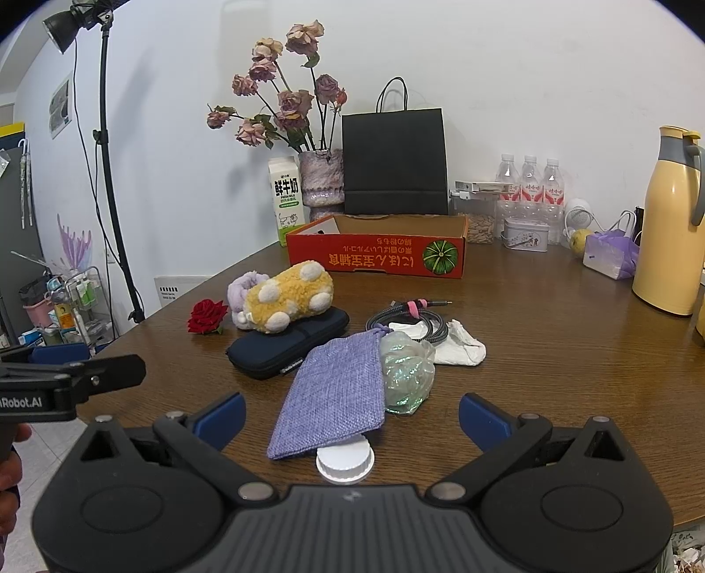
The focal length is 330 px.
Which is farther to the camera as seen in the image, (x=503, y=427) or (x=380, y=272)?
(x=380, y=272)

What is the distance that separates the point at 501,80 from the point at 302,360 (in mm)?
826

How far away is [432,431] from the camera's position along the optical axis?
0.24 m

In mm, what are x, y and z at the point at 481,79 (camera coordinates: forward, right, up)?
(627, 326, 610)

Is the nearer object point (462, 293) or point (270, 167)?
point (462, 293)

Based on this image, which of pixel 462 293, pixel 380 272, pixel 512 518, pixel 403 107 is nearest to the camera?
pixel 512 518

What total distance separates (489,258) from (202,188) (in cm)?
97.4

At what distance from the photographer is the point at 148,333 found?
0.43m

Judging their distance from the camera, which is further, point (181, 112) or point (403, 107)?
point (181, 112)

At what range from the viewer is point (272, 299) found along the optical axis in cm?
32.0

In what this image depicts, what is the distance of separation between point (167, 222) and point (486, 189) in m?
1.16

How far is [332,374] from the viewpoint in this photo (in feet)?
0.87

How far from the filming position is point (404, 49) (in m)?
0.64

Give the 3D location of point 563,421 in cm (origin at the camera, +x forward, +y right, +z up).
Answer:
(22.5, 17.6, -8.7)

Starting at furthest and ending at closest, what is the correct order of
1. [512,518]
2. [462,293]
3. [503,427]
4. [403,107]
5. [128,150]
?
[128,150] > [403,107] > [462,293] > [503,427] > [512,518]

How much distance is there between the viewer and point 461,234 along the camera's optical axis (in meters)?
0.69

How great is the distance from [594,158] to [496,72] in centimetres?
34.0

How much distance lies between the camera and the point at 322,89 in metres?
0.60

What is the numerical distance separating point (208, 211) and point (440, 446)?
44.24 inches

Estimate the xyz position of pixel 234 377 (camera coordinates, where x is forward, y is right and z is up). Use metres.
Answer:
(0.321, -0.123, -0.062)

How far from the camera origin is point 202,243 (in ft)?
3.69

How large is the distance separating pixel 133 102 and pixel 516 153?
57.41 inches

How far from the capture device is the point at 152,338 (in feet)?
1.37
